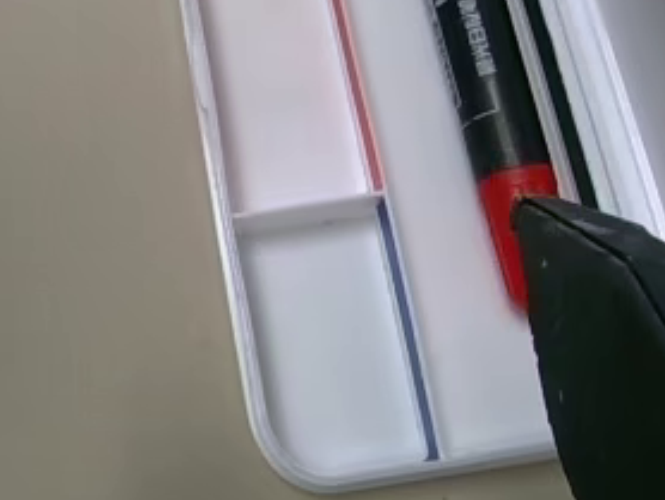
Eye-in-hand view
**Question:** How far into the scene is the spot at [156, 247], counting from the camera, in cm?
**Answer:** about 22.2 centimeters

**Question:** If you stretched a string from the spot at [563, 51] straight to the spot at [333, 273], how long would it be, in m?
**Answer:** about 0.073 meters

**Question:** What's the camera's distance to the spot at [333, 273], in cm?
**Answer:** about 21.8 centimeters

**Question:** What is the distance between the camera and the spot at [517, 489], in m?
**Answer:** about 0.215 meters

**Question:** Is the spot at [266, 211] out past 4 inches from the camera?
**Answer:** yes

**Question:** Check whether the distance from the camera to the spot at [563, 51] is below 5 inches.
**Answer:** no

